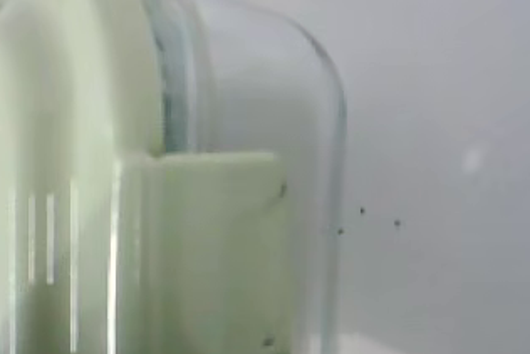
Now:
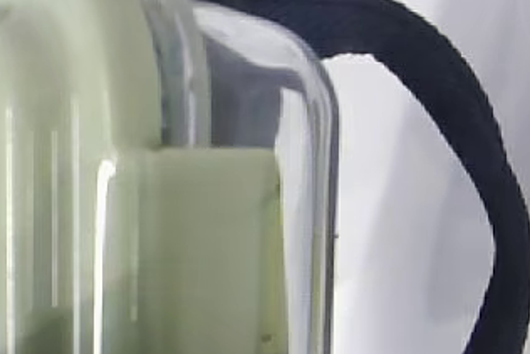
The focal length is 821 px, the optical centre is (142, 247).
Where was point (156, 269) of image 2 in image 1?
moved
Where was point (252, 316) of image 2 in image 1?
moved
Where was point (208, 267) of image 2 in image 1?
moved
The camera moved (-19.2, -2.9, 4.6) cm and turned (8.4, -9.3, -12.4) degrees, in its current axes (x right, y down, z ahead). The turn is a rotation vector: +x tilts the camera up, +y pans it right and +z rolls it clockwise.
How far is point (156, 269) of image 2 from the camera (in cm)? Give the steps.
Match in image 1: it moved, so can't triangulate
Depth ~ 8.9 cm
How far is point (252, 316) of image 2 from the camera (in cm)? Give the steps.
Match in image 1: it moved, so can't triangulate
Depth ~ 9.4 cm
